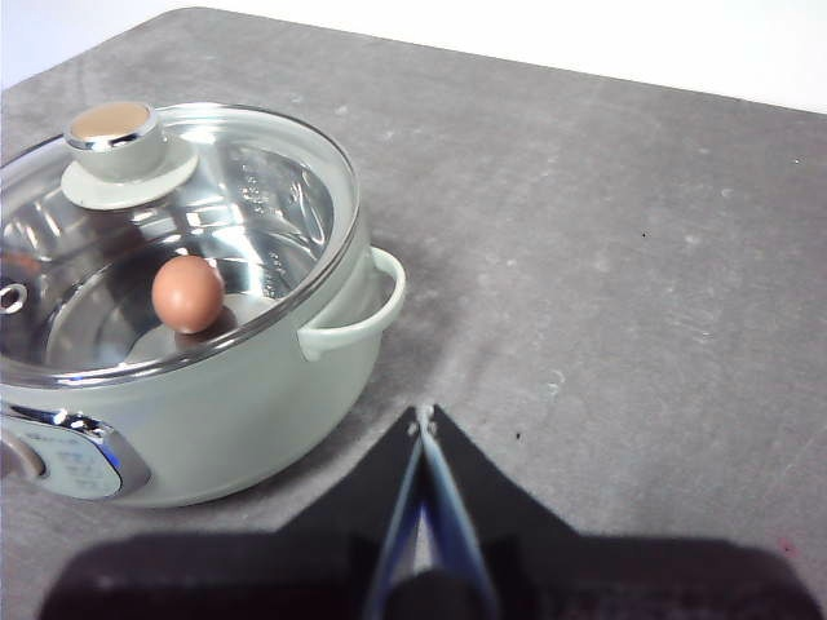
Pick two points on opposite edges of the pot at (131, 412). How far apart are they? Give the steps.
Actual span: about 25.6 cm
Endpoints: (202, 103), (202, 500)
Span in pixels = 500 - 103 = 397 px
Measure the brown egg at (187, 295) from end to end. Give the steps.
Actual span: about 4.9 cm
Endpoints: (187, 256), (187, 332)
Span in pixels = 332 - 256 = 76 px
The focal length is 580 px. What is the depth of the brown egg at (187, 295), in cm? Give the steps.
Distance = focal length * actual span / span in pixels = 580 * 4.9 / 76 = 37.4 cm
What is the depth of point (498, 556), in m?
0.066
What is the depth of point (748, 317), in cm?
43.9
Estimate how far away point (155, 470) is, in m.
0.296
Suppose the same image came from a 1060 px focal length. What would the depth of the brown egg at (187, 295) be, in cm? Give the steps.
Distance = focal length * actual span / span in pixels = 1060 * 4.9 / 76 = 68.3 cm
